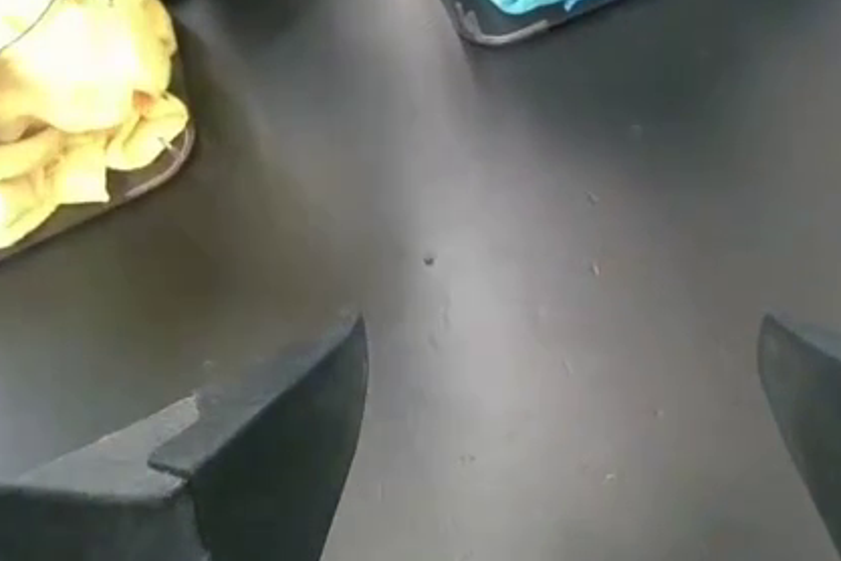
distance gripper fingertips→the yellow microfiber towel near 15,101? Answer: Roughly 30.6cm.
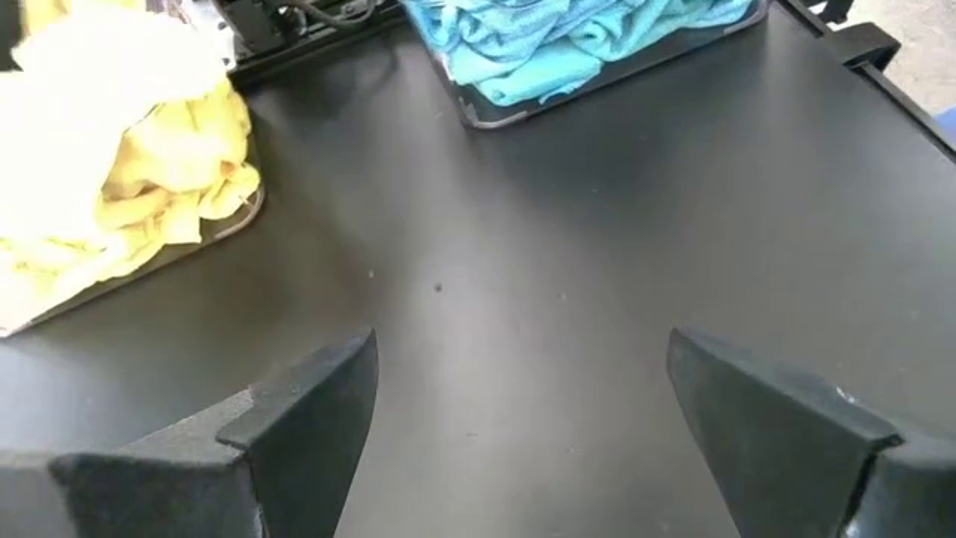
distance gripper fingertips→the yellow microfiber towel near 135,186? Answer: Roughly 29.9cm.
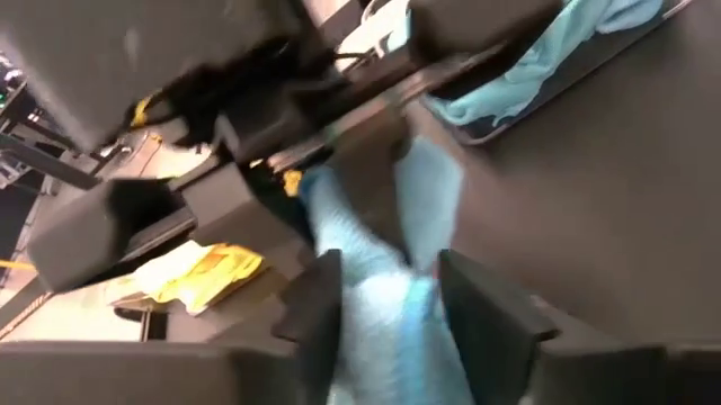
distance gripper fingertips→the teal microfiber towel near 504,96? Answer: Roughly 24.8cm.
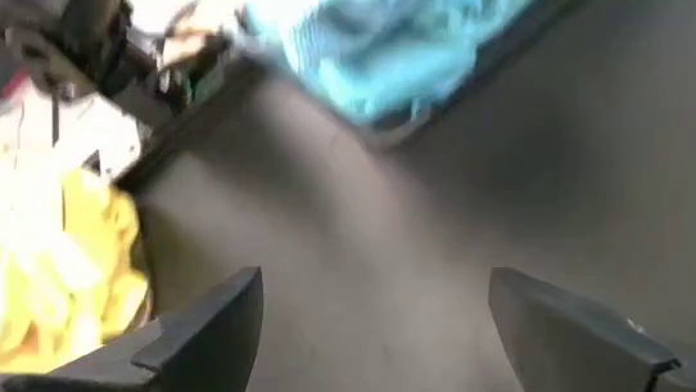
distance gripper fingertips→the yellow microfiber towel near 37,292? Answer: Roughly 25.4cm.
